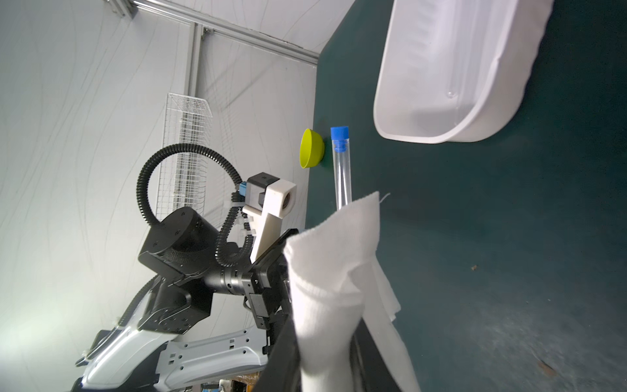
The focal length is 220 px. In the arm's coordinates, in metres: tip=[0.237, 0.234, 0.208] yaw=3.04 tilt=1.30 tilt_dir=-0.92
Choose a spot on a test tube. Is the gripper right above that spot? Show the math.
Test tube: pixel (338, 131)
Where the gripper would land: (565, 298)
Offset right in the picture ≈ -0.038 m
Offset up in the picture ≈ 0.116 m
Picture right, in the arm's axes = (cos(yaw), sin(yaw)) = (cos(3.04), sin(3.04)) = (-0.995, 0.101)
Picture up, in the arm's axes = (-sin(yaw), cos(yaw)) = (-0.101, -0.995)
Move = offset right * picture right + offset up * picture up = -0.038 * (-0.995, 0.101) + 0.116 * (-0.101, -0.995) = (0.026, -0.119) m
New position = tip + move = (0.237, 0.234) + (0.026, -0.119) = (0.263, 0.115) m
Length of the move = sqrt(0.026^2 + (-0.119)^2) = 0.122 m
Lined up (within 0.02 m)? 0.122 >= 0.02, so no
